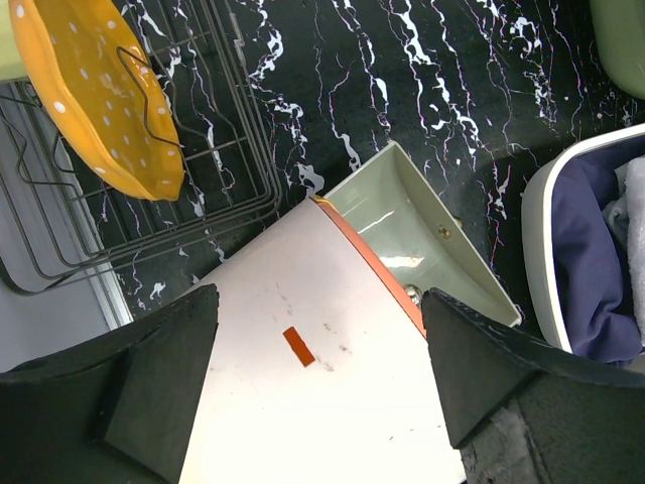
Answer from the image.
Input: Is the grey garment at (x=615, y=214) on the gripper's right or left side?
Output: right
Input: Forward distance along the gripper's pointing direction, fingertips to the grey garment at (x=615, y=214)? Roughly is fine.
Output: 0.23 m
